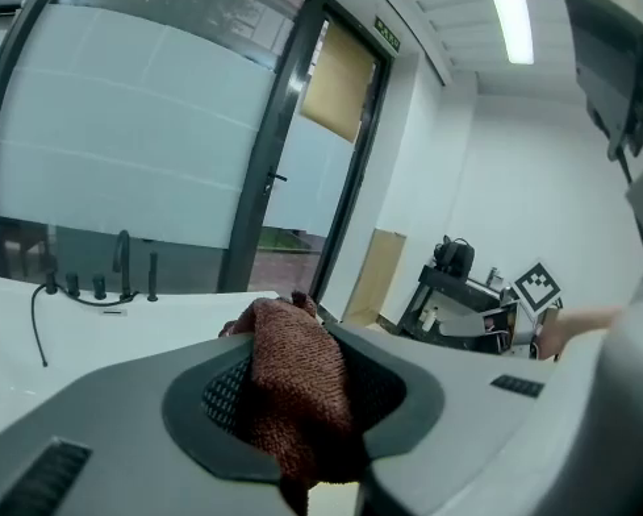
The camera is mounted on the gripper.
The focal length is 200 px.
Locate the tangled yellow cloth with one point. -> I can't tell, because I don't see any tangled yellow cloth.
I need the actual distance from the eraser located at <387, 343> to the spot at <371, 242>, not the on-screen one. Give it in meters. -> I can't answer that: there isn't an eraser in the photo.
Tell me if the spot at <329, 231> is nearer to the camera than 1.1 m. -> no
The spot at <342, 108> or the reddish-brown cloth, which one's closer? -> The reddish-brown cloth is closer.
